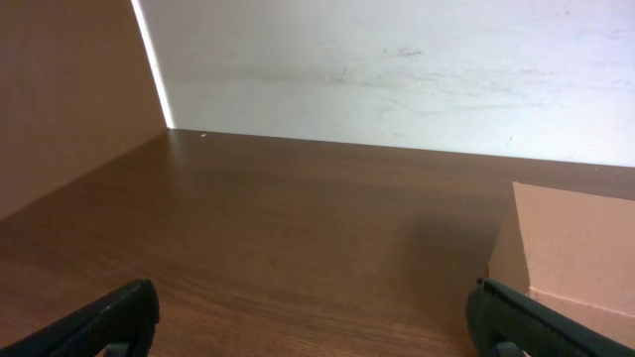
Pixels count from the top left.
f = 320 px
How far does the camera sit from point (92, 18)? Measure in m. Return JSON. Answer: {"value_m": 0.560}
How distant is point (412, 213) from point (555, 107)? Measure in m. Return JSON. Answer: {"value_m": 0.315}
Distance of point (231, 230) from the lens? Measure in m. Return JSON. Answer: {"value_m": 0.409}
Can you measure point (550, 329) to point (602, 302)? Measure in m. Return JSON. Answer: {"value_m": 0.161}
